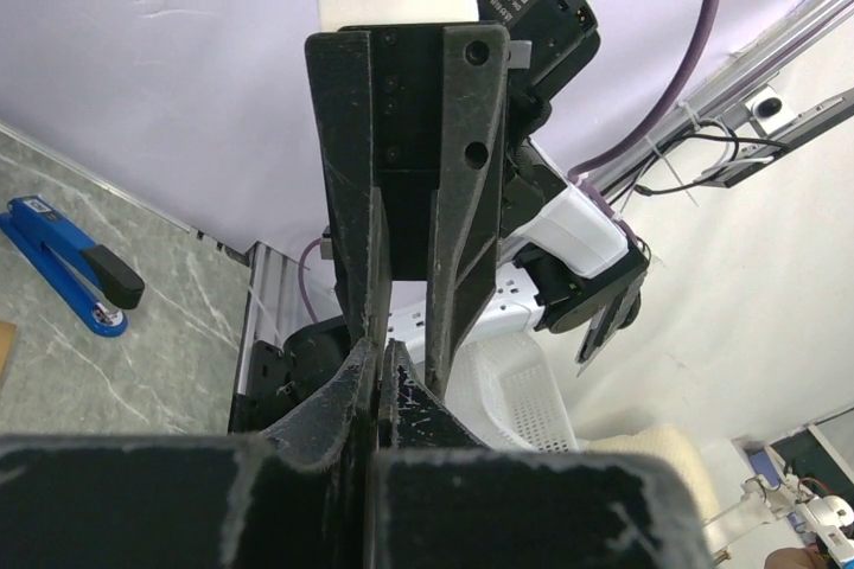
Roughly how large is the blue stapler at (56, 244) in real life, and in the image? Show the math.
Physical size ≈ 14.2 cm
Opposite edges: (12, 200), (120, 308)
Size in pixels = √((120 − 12)² + (308 − 200)²) = 153 px
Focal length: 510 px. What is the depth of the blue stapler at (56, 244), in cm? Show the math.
Depth = focal length × physical size ÷ size in pixels = 510 × 14.2 ÷ 153 = 47.3 cm
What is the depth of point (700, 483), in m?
1.474
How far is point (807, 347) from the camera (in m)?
1.614
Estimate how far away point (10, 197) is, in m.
0.502
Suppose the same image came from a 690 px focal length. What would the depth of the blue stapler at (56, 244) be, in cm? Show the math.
Depth = focal length × physical size ÷ size in pixels = 690 × 14.2 ÷ 153 = 64.0 cm
